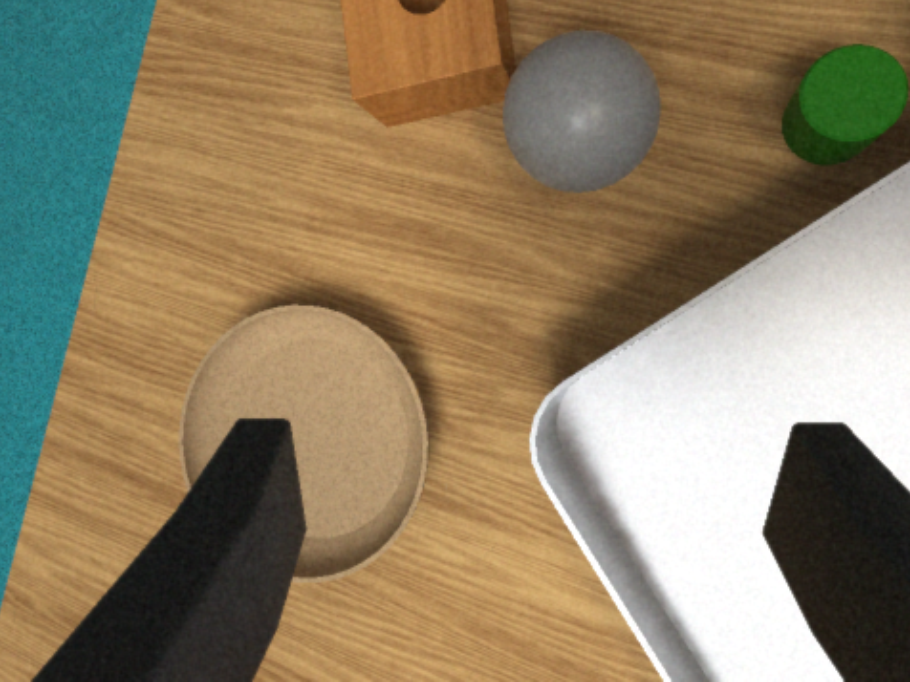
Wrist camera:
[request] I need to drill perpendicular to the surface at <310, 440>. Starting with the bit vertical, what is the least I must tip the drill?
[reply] 0 degrees
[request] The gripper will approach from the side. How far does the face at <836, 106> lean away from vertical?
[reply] 90 degrees
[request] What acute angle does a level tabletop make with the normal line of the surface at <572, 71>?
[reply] 80 degrees
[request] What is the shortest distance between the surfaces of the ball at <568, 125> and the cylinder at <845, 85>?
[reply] 4.2 centimeters
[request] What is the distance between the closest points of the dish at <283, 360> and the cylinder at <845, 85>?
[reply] 15.8 centimeters
